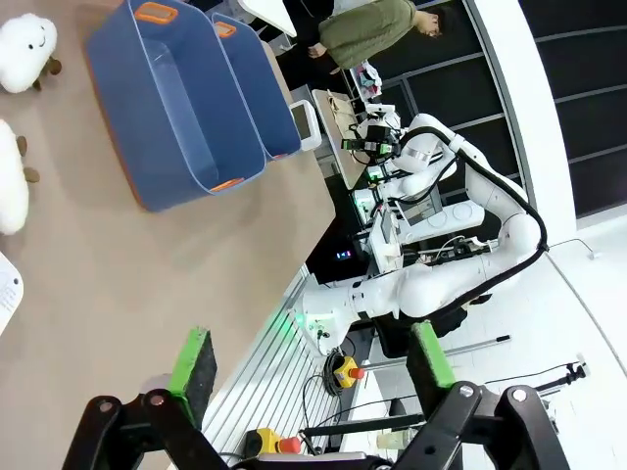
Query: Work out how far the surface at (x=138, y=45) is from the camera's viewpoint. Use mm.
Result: 305
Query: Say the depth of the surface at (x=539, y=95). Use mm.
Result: 2845
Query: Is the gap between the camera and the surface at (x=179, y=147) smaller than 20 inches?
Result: Yes
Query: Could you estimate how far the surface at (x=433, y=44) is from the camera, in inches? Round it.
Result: 122
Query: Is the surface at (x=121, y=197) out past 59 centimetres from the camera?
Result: No
